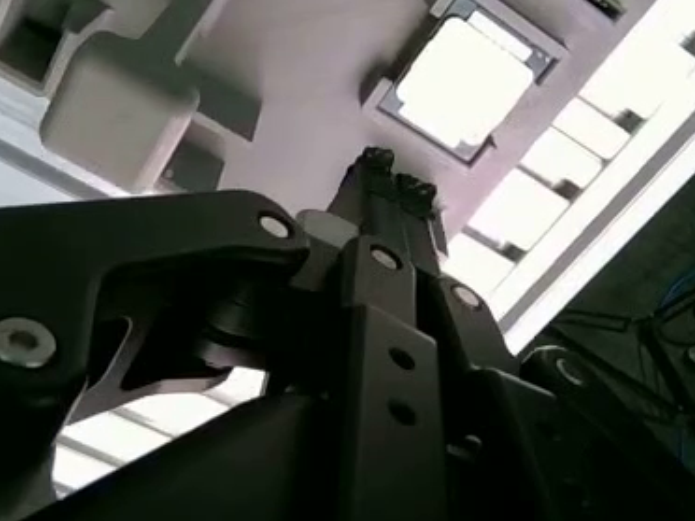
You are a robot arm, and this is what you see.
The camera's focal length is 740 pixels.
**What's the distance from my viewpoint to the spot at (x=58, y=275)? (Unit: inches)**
3.3

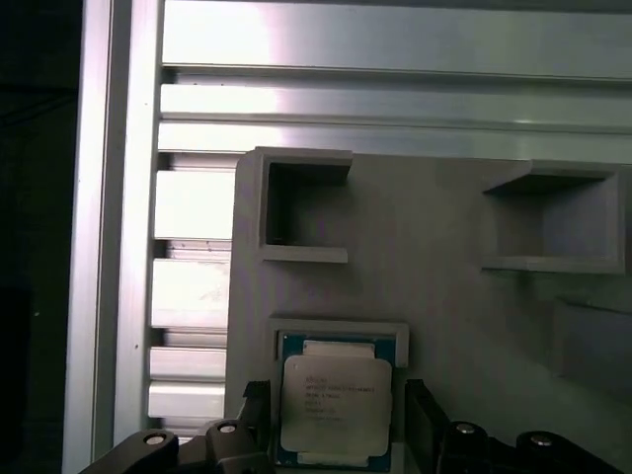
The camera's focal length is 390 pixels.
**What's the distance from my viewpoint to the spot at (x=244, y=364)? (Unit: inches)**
6.6

